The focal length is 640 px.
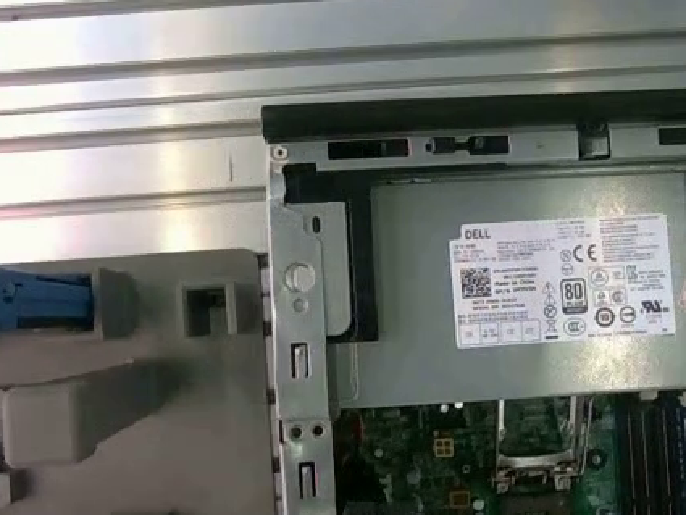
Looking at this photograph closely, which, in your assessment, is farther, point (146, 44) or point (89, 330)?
point (146, 44)

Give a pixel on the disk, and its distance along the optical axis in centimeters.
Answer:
(12, 297), 24.6 centimeters

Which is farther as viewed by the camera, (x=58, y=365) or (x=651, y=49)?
(x=651, y=49)

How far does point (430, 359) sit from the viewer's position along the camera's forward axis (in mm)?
218

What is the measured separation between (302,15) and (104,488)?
302mm

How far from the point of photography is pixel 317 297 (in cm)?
20.6

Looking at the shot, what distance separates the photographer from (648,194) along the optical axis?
22.5 cm

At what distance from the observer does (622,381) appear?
0.722 ft

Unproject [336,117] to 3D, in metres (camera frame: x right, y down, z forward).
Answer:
(-0.002, -0.046, 0.211)

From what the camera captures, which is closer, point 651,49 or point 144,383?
point 144,383

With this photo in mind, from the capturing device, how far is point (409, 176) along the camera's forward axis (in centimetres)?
22.0

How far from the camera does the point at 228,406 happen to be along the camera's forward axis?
0.365 m

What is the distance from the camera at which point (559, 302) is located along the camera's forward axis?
8.72 inches

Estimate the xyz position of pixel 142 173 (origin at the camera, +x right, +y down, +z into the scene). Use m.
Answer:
(-0.119, -0.050, 0.382)

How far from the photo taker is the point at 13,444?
0.735 ft

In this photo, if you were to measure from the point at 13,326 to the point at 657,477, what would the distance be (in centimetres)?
33.6

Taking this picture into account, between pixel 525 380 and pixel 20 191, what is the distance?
31.1 cm

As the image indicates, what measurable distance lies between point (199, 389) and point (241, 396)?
0.024 meters
